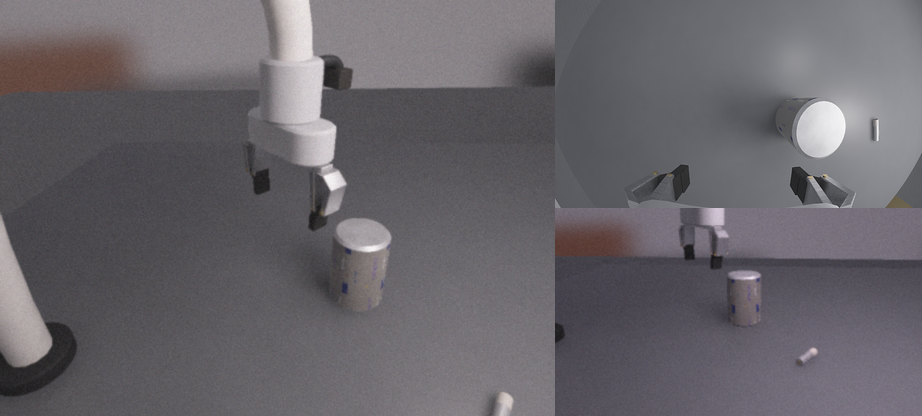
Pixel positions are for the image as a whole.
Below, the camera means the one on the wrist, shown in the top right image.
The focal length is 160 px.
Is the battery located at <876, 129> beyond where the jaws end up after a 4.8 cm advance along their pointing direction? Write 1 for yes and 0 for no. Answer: 1
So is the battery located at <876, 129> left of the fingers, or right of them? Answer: Right, that's it.
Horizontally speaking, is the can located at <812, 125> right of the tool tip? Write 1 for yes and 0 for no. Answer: 1
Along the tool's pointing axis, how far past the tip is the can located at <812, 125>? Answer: Roughly 0.010 m.
